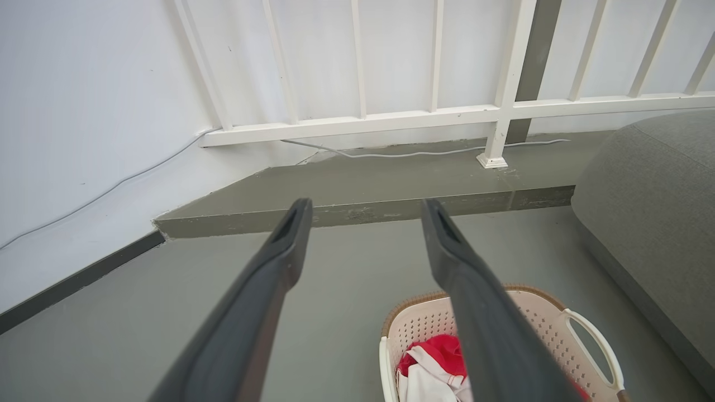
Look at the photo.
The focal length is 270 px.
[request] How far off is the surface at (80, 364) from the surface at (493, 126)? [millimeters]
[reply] About 1135mm.
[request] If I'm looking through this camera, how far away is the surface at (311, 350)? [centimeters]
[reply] About 51.7cm.
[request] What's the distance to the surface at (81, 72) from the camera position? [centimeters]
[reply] About 54.7cm.
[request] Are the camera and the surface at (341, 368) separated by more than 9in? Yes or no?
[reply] Yes.
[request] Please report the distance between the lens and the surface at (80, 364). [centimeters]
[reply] About 52.0cm.
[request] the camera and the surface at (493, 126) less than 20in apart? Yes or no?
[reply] No.
